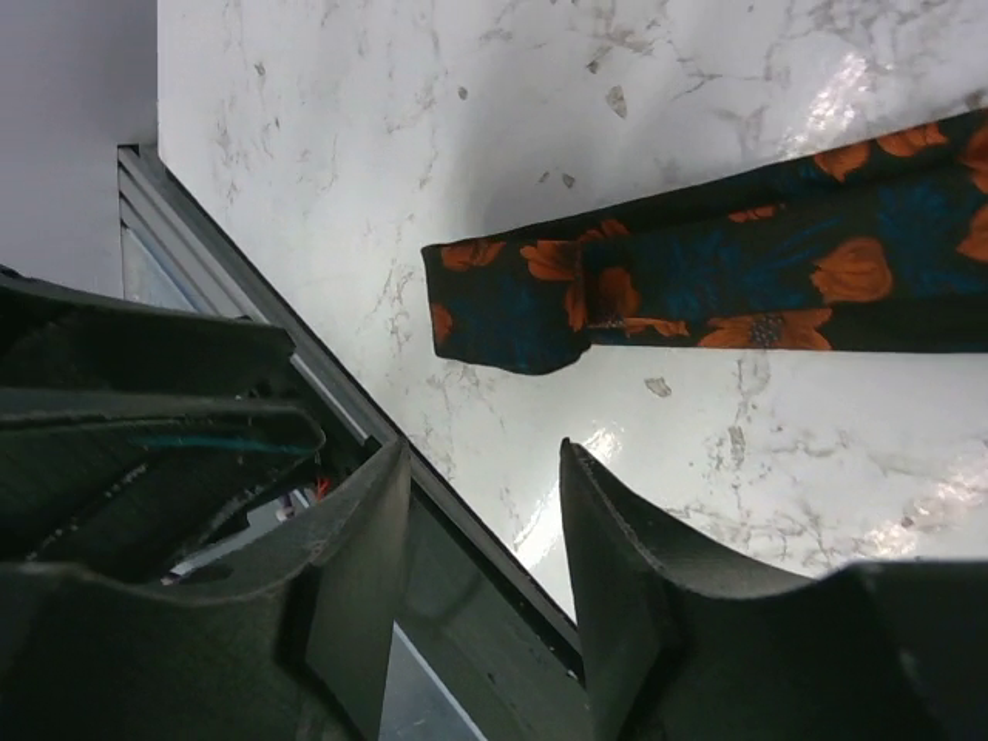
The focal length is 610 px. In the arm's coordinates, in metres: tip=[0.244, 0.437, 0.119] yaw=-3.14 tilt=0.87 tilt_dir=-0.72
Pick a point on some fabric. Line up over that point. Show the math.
Fabric: pixel (849, 247)
Where the gripper would land: (673, 355)
Error right in the image ≈ 0.054 m
Error up in the image ≈ 0.047 m
Image right, in the arm's axes = (cos(yaw), sin(yaw)) = (cos(-3.14), sin(-3.14)) = (-1.000, -0.002)
Image up, in the arm's axes = (-sin(yaw), cos(yaw)) = (0.002, -1.000)
Move = error right × image right + error up × image up = 0.054 × (-1.000, -0.002) + 0.047 × (0.002, -1.000) = (-0.054, -0.047) m
Target = tip + move = (0.244, 0.437) + (-0.054, -0.047) = (0.190, 0.390) m
Distance to move = √((-0.054)² + (-0.047)²) = 0.072 m
Lined up already (within 0.02 m)? 0.072 ≥ 0.02, so no
